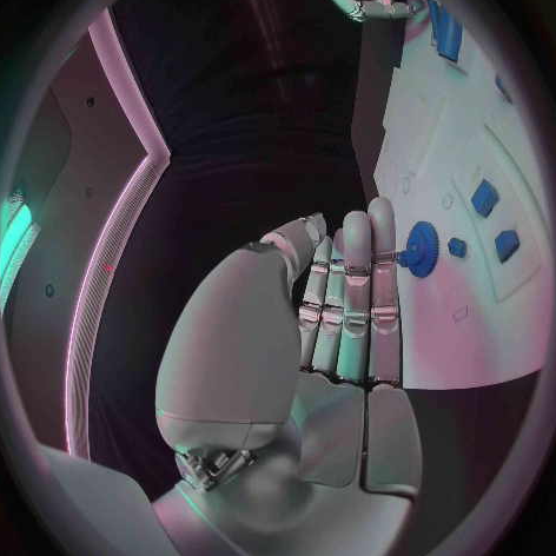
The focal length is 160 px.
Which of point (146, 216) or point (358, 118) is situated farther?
point (146, 216)

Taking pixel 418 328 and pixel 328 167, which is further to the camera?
pixel 328 167

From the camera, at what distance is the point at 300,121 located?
0.838 metres

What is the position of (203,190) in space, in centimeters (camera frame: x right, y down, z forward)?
(-47.7, -44.7, 90.9)

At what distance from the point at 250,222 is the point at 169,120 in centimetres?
119.4

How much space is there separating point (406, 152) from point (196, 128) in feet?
4.643

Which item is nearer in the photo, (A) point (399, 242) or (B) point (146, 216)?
(A) point (399, 242)

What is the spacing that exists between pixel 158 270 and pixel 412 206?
1099 mm

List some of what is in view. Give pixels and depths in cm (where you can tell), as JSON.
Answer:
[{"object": "white board", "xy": [465, 312]}, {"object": "blue gear", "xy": [421, 246], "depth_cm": 15.3}]

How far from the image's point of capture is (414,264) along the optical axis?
0.555 feet

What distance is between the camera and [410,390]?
165 mm

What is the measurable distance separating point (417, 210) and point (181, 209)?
113.3 cm

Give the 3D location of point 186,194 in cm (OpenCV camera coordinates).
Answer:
(-61.4, -44.7, 93.2)

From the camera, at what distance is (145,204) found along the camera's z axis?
3.334ft

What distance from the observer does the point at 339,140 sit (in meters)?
0.820

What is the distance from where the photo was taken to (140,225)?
94.7 cm

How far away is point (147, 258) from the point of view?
83.8cm

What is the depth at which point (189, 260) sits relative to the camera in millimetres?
778
